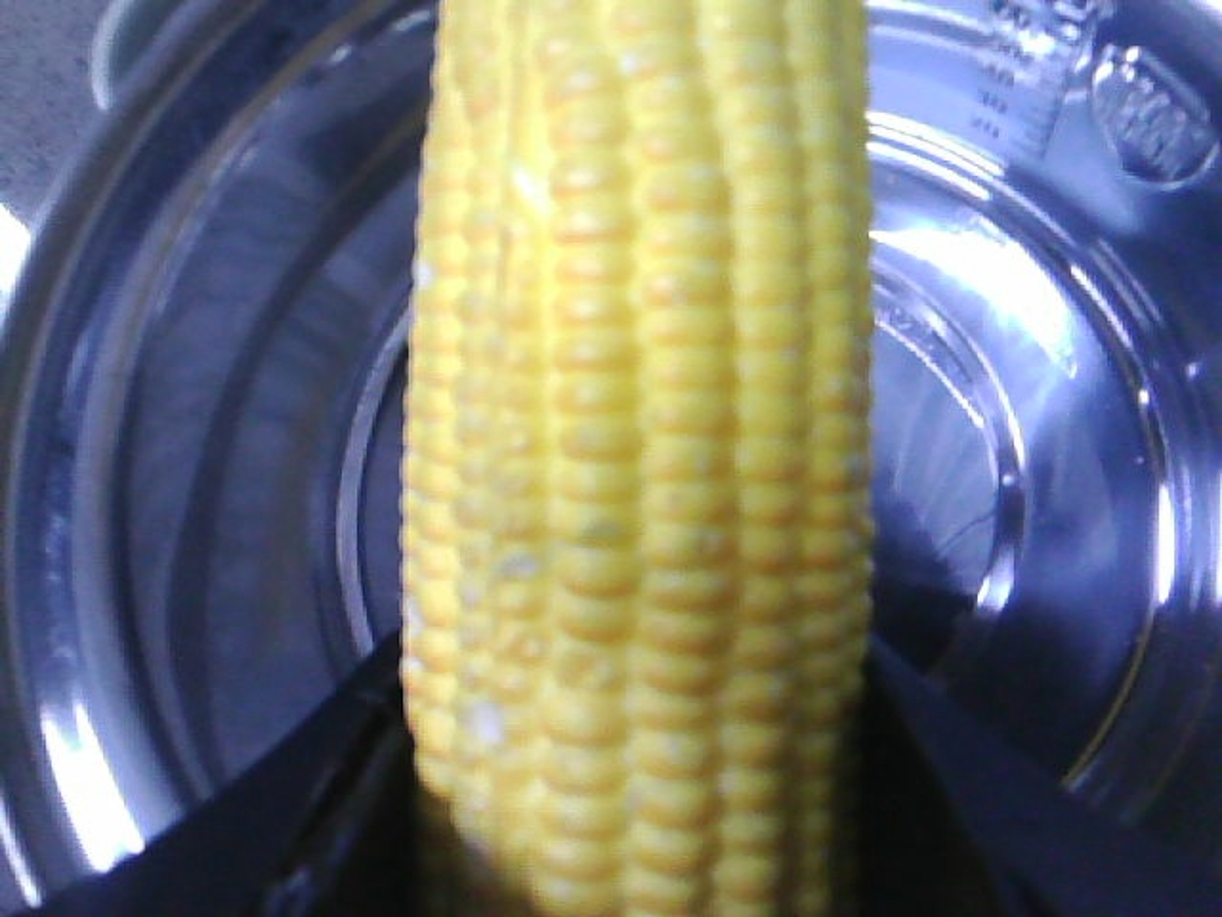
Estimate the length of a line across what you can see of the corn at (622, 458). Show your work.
Physical size ≈ 4.4 cm
Edges: (405, 458), (867, 458)
Size in the image = 867 - 405 = 462 px
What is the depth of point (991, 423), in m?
0.20
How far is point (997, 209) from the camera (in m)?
0.20
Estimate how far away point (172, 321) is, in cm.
17.2
